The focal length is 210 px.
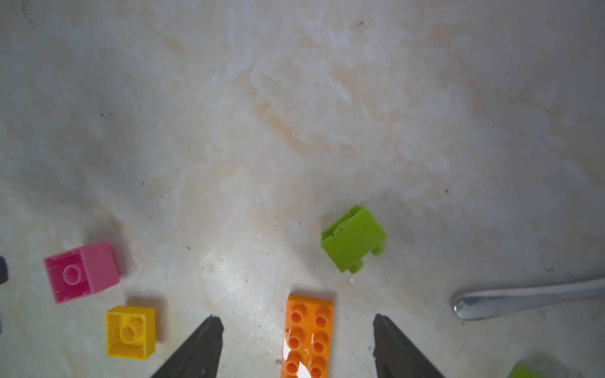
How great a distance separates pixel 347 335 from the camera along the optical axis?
14.7cm

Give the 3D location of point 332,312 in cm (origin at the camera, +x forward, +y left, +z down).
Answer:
(13.9, -2.2, 6.9)

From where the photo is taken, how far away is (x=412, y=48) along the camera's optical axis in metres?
0.134

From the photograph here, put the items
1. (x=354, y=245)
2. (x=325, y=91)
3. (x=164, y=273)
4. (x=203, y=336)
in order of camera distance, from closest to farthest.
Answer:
1. (x=203, y=336)
2. (x=354, y=245)
3. (x=325, y=91)
4. (x=164, y=273)

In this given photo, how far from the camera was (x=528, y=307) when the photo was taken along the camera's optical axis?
13.0 cm

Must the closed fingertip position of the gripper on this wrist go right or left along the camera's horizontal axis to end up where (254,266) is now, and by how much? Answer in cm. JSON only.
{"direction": "left", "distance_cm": 3.2}

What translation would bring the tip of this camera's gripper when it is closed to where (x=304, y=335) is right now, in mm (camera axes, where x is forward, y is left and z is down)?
(47, -4, 34)

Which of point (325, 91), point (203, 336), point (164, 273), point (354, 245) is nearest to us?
point (203, 336)

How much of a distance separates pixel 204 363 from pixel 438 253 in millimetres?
141

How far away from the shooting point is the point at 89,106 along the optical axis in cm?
16.4

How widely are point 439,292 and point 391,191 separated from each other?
0.068 metres

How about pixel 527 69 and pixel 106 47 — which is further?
pixel 106 47

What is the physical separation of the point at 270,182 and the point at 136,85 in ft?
0.404

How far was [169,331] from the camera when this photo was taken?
0.165m

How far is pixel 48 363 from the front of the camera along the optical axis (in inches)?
7.09

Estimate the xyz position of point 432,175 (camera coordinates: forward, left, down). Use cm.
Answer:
(13.6, -8.6, -1.5)

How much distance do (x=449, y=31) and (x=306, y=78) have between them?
0.091m

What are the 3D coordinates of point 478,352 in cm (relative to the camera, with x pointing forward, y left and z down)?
(13.6, -11.6, 9.1)

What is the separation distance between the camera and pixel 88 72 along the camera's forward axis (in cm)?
16.3

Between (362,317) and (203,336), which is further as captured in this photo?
(362,317)

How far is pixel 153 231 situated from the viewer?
6.40 inches

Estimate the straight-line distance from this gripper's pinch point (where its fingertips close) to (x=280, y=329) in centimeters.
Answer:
7.0

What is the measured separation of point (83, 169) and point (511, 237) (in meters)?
0.308

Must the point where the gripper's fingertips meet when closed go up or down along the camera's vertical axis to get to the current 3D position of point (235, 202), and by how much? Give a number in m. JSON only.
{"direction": "up", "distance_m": 0.049}

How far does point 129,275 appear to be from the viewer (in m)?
0.167

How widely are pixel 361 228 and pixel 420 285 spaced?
65 mm
